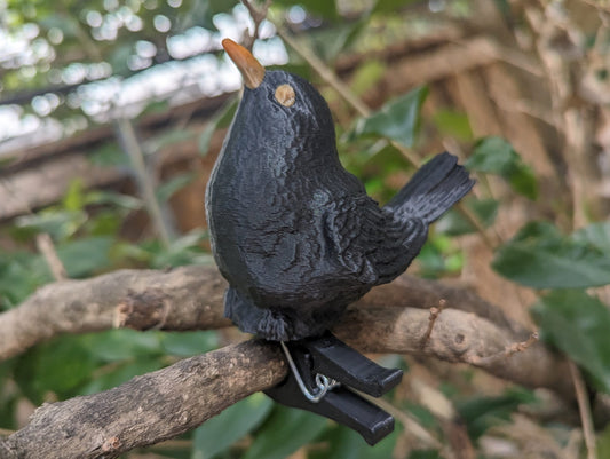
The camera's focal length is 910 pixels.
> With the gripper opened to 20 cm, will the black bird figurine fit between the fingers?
yes
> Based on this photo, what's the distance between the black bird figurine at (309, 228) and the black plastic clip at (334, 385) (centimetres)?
5.3 cm
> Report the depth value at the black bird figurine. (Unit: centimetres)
28.6 cm
